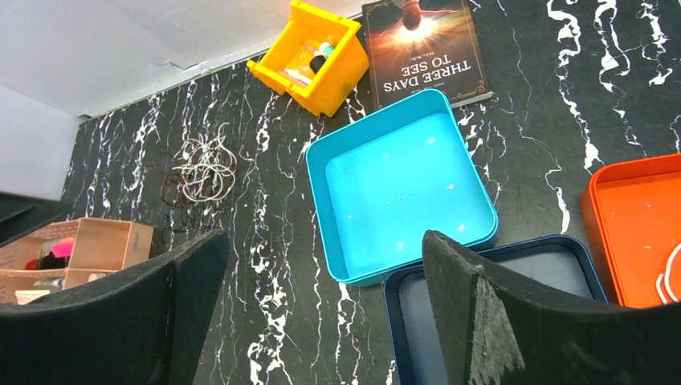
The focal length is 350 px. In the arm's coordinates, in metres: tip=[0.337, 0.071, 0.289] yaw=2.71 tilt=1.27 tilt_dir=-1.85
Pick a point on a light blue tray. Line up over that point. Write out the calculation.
Light blue tray: pixel (398, 188)
Spot straight below the gripper: (443, 291)
Gap right in the image ~ -0.040 m
Gap up in the image ~ 0.128 m
Image right, in the arm's axes = (cos(yaw), sin(yaw)) = (cos(2.71), sin(2.71)) = (-0.908, 0.418)
Image up, in the arm's axes = (-sin(yaw), cos(yaw)) = (-0.418, -0.908)
Move = gap right * image right + gap up * image up = -0.040 * (-0.908, 0.418) + 0.128 * (-0.418, -0.908) = (-0.017, -0.133) m
Goal = tip + move = (0.337, 0.071) + (-0.017, -0.133) = (0.320, -0.062) m
Distance to move = sqrt((-0.017)**2 + (-0.133)**2) = 0.134 m
Lined up before the move (within 0.02 m)? 0.134 >= 0.02, so no
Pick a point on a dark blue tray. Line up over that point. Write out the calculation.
Dark blue tray: pixel (549, 258)
Spot straight below the gripper: (443, 291)
Gap right in the image ~ 0.107 m
Gap up in the image ~ 0.025 m
Image right, in the arm's axes = (cos(yaw), sin(yaw)) = (cos(2.71), sin(2.71)) = (-0.908, 0.418)
Image up, in the arm's axes = (-sin(yaw), cos(yaw)) = (-0.418, -0.908)
Move = gap right * image right + gap up * image up = 0.107 * (-0.908, 0.418) + 0.025 * (-0.418, -0.908) = (-0.108, 0.022) m
Goal = tip + move = (0.337, 0.071) + (-0.108, 0.022) = (0.229, 0.093) m
Distance to move = sqrt((-0.108)**2 + 0.022**2) = 0.110 m
Lined up before the move (within 0.02 m)? 0.110 >= 0.02, so no
